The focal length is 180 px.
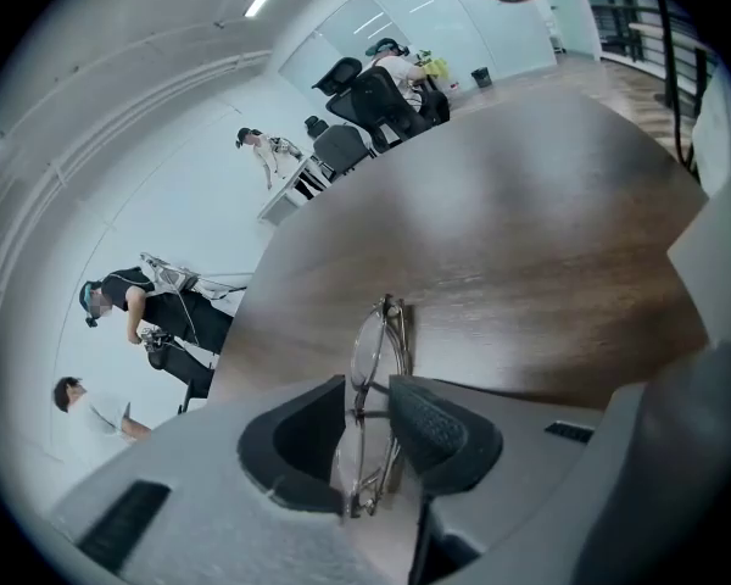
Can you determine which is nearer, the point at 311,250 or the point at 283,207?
the point at 311,250

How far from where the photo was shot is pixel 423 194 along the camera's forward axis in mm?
187

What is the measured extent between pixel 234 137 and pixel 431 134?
3078 mm

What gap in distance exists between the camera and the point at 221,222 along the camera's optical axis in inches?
67.30

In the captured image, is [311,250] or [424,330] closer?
[424,330]

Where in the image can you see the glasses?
[373, 349]

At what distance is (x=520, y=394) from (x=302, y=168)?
2154 millimetres

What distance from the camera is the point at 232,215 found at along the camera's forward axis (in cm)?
180.5

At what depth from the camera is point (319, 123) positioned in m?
2.595

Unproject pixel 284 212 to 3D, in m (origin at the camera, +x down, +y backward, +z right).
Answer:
(-1.111, -2.325, -1.133)

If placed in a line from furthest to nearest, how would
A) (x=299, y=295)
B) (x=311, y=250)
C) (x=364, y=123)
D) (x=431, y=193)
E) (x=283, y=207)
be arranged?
(x=283, y=207) → (x=364, y=123) → (x=311, y=250) → (x=299, y=295) → (x=431, y=193)

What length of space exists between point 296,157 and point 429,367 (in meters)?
2.643

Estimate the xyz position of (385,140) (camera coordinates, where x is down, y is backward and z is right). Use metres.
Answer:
(-1.158, -1.157, 0.155)

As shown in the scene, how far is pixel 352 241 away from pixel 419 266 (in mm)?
110

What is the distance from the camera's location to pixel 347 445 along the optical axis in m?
0.114

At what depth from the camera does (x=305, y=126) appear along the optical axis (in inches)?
102.21

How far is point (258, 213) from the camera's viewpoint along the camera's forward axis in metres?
1.914

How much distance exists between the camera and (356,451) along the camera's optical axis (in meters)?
0.108
